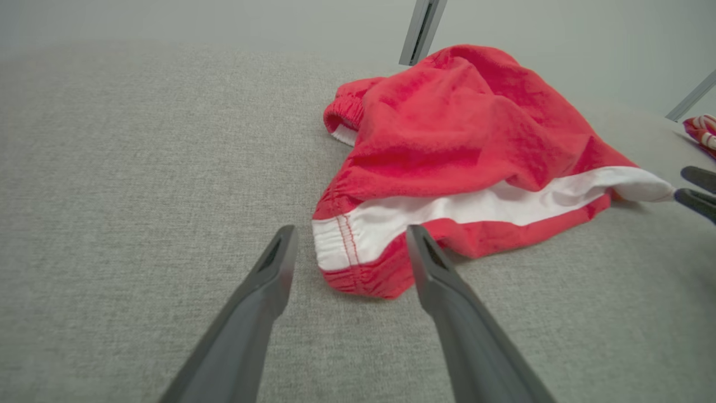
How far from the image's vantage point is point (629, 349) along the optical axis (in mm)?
151

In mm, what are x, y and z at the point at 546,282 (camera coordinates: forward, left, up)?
(164, -113, -41)

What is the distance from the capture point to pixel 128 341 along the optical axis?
0.349ft

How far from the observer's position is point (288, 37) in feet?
2.008

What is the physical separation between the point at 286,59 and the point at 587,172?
308 millimetres

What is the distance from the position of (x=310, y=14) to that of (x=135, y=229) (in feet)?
2.074

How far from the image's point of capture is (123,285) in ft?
0.390

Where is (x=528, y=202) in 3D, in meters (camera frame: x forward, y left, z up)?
(0.189, -0.117, 0.009)

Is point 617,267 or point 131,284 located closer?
point 131,284

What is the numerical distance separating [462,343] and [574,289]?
0.491 feet

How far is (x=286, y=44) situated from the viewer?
0.619 meters

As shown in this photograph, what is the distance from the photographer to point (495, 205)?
0.543ft

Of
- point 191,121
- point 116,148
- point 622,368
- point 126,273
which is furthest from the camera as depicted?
point 191,121

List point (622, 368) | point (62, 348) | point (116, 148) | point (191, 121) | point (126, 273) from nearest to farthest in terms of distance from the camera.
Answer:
point (62, 348)
point (126, 273)
point (622, 368)
point (116, 148)
point (191, 121)

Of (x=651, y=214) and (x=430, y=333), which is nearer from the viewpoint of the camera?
(x=430, y=333)

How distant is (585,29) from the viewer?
0.673m

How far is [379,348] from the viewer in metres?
0.124

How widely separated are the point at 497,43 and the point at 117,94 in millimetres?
781

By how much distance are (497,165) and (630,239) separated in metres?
0.141

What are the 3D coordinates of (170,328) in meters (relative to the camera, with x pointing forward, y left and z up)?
(0.112, 0.079, -0.048)

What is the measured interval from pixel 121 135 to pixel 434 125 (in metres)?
0.204

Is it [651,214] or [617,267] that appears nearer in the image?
[617,267]

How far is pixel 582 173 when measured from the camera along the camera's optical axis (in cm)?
19.8
